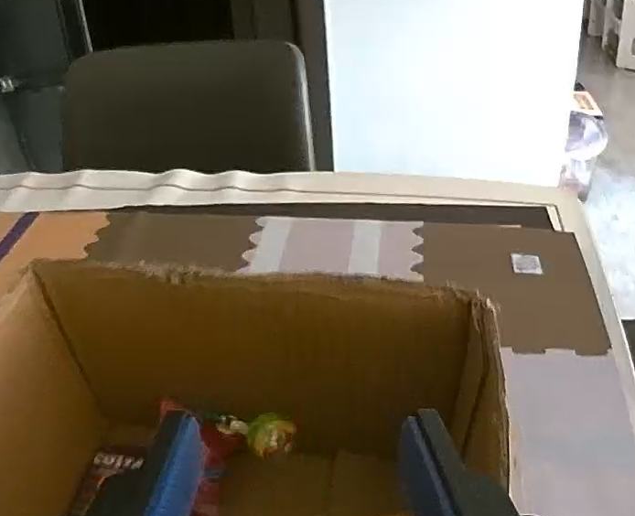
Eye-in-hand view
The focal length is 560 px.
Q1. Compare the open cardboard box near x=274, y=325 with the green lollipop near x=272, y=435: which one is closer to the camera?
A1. The open cardboard box is closer to the camera.

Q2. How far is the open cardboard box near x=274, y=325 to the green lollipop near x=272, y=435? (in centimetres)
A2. 8.0 cm

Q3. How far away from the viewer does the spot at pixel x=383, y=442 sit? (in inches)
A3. The depth is 12.5 in.

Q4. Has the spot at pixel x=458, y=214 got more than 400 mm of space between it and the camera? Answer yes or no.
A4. Yes.

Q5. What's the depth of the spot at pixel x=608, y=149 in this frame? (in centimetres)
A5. The camera is 217.6 cm from the spot at pixel x=608, y=149.

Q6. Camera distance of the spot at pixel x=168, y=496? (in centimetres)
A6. Somewhere near 8.9 cm.

